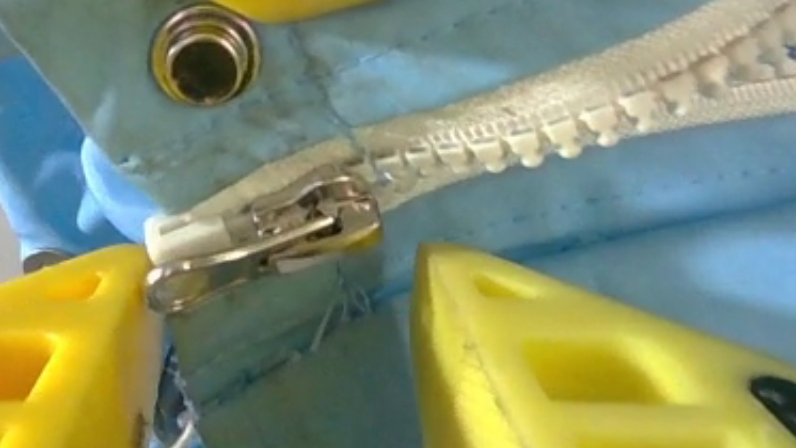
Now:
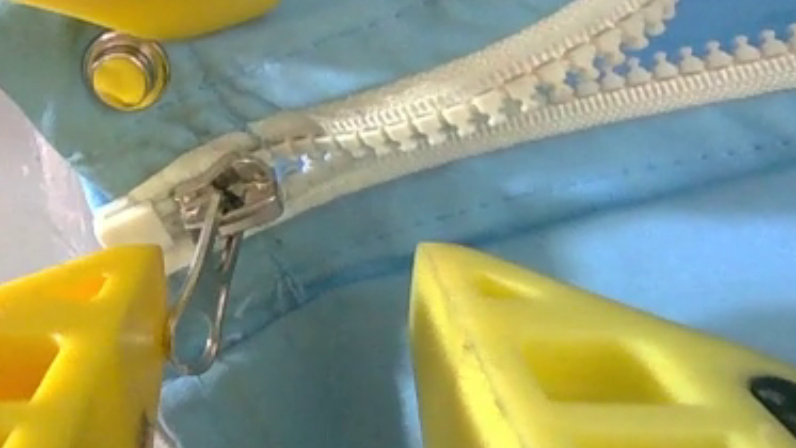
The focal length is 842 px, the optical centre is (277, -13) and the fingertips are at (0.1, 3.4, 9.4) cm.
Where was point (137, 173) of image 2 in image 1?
[206, 185]
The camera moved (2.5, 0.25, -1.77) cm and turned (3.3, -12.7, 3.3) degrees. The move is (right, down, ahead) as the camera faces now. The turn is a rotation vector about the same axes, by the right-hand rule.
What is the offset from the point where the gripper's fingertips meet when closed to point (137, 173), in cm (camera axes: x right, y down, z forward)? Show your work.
In image 1: (206, 185)
Lens distortion: small
With the camera's turn undone = (206, 185) rotated by (-3.3, 12.7, -3.3) degrees = (407, 237)
Shift in x = 407 - 137 = 270 px
Pixels from centre = 407 - 277 = 130 px
Depth = (focal length · move right - pixels from centre · move ahead) / shift = (842 · 2.5 - 130 · (-1.77)) / 270 = (2105 - (-230.1)) / 270 = 2335.1 / 270 = 8.6 cm
Right of the camera = (x - centre x) · depth / focal length = (137 - 277) · 8.6 / 842 = -1.4 cm
Down from the camera = (y - centre y) · depth / focal length = (173 - (-13)) · 8.6 / 842 = 1.9 cm
From the fingertips = (right, down, depth) - fingertips = (-1.4, 1.9, 8.6) - (0.1, 3.4, 9.4) = (-1.5, -1.5, -0.8) cm
Between the fingers? maybe
